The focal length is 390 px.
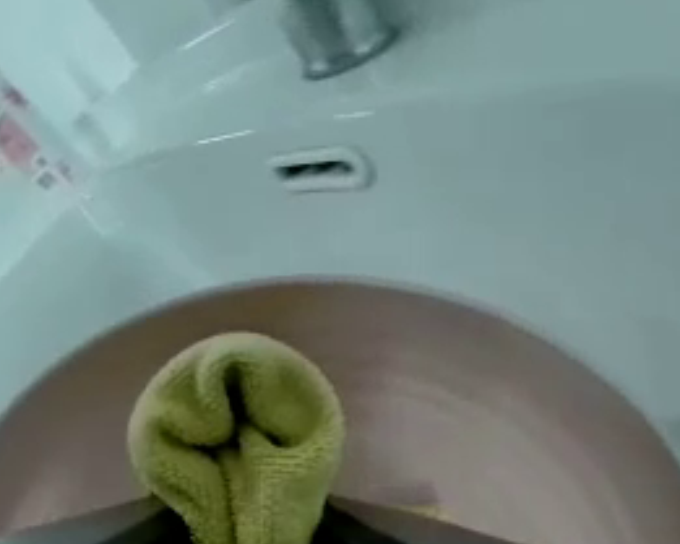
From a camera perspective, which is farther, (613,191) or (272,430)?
(613,191)

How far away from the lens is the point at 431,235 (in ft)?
0.488

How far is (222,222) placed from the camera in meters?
0.224

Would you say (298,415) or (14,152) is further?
(14,152)

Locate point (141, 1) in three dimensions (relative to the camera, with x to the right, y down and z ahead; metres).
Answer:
(-0.183, -0.278, 0.323)

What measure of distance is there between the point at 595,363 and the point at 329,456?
115mm

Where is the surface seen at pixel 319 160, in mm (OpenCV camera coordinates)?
(-8, -46, 159)

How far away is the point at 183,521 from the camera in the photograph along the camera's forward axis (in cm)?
7.0

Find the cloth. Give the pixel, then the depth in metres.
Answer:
(243,435), 0.081 metres

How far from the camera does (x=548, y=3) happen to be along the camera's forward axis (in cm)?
13.3

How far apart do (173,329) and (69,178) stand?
365 mm

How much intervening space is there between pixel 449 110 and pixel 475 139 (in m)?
0.012

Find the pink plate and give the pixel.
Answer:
(511, 435)

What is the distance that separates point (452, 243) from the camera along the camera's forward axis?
0.146m

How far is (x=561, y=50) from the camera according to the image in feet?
0.361

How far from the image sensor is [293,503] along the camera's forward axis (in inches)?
2.87

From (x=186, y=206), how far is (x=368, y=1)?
157 mm

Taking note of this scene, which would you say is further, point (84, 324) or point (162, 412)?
point (84, 324)

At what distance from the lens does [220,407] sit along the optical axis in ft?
0.264
